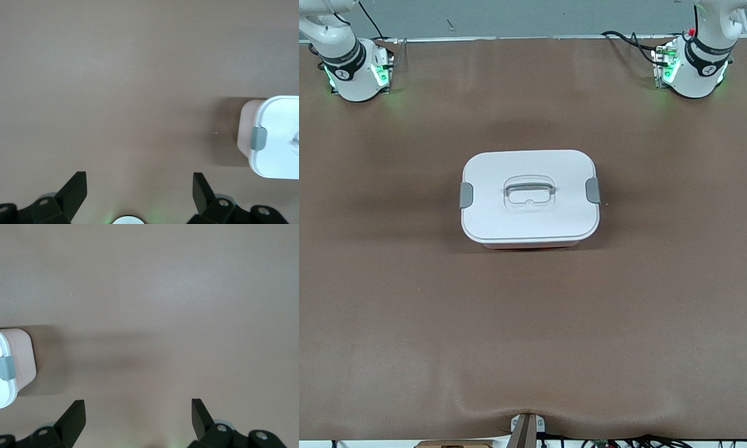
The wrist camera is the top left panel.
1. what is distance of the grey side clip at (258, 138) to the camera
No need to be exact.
48 centimetres, roughly.
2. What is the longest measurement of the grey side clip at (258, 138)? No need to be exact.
around 7 centimetres
